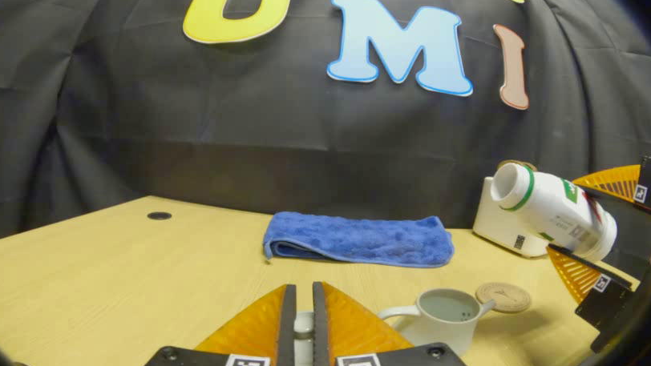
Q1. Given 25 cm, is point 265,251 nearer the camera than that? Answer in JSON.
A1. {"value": false}

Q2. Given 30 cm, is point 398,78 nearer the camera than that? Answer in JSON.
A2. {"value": false}

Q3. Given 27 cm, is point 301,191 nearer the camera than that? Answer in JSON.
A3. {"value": false}

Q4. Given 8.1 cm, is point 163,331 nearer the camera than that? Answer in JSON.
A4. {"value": false}

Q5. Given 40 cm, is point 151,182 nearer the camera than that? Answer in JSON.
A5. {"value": false}

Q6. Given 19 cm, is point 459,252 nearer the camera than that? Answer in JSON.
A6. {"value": false}

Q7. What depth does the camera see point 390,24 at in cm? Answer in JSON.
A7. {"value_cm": 56.3}

